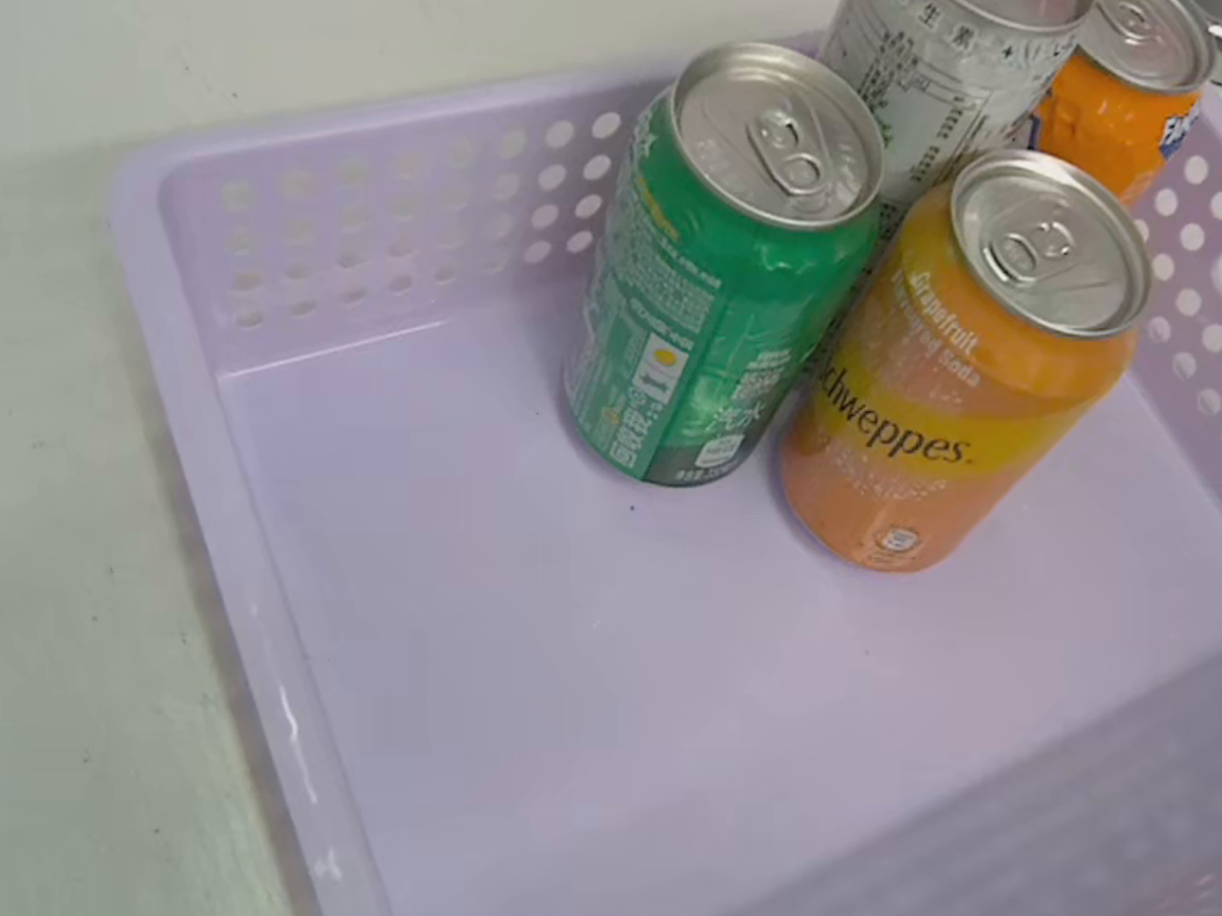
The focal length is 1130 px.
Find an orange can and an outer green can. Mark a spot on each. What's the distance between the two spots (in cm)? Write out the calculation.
Orange can: at (978, 350), depth ≈ 27.4 cm
Outer green can: at (740, 238), depth ≈ 26.8 cm
Gap in the image plane ≈ 6.2 cm
Depth gap = 27.4 - 26.8 = 0.6 cm
Straight-line distance = √(gap in the image plane² + depth gap²) = √(6.2² + 0.6²) = 6.2 cm
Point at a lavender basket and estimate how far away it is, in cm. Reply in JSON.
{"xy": [784, 853], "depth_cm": 31.4}
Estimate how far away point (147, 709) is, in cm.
29.1
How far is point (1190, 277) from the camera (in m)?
0.40
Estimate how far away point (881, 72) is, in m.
0.28
